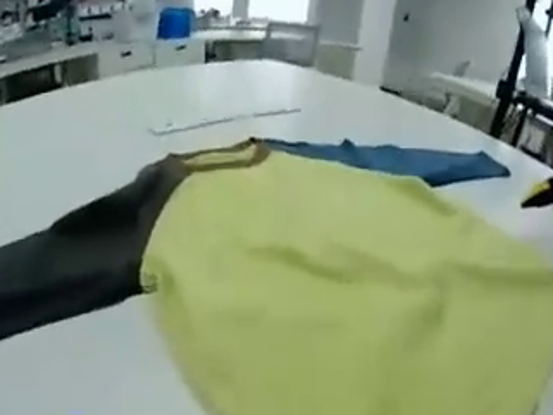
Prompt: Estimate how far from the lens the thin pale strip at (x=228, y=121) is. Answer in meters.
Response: 0.602 meters

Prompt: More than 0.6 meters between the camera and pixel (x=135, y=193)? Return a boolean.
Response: False

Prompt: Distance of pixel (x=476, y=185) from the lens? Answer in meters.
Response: 0.496 meters

